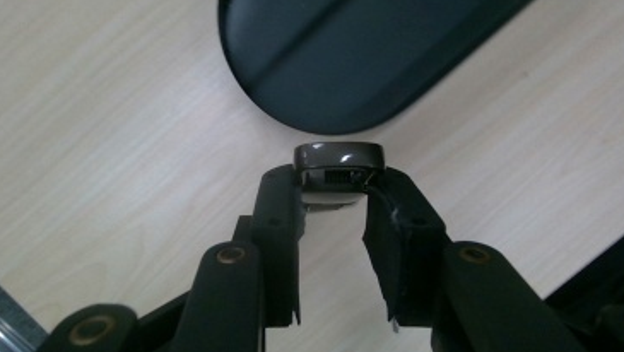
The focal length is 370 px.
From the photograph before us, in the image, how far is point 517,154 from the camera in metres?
0.29

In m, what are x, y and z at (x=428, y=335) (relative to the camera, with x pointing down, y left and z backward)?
(0.127, -0.092, -0.299)

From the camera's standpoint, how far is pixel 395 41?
270 mm

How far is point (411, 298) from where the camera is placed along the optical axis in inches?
3.21

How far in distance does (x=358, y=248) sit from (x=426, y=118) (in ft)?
0.36

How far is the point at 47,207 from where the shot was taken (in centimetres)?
26.7

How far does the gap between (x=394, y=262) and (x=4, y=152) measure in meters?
0.30

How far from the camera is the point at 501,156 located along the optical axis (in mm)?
286

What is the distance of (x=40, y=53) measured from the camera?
0.833 feet

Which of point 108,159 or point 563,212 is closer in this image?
point 108,159

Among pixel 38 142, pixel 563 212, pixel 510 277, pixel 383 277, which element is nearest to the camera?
pixel 510 277

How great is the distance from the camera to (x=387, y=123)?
0.28 meters

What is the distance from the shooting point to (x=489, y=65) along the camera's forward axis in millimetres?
278

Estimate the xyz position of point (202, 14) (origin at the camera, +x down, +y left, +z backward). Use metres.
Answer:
(-0.115, 0.078, -0.259)

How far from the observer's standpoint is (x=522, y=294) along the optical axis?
0.06 m

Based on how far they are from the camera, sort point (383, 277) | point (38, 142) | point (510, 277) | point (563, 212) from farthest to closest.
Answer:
point (563, 212) > point (38, 142) > point (383, 277) > point (510, 277)

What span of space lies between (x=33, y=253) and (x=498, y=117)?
1.197 ft

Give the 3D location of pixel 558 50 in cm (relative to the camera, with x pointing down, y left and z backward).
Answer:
(-9.3, -18.2, -28.0)

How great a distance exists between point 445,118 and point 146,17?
0.750 ft

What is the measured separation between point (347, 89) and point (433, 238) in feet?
0.69

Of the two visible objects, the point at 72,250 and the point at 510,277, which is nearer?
the point at 510,277

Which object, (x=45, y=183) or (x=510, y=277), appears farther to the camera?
(x=45, y=183)

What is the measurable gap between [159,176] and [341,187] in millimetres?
202
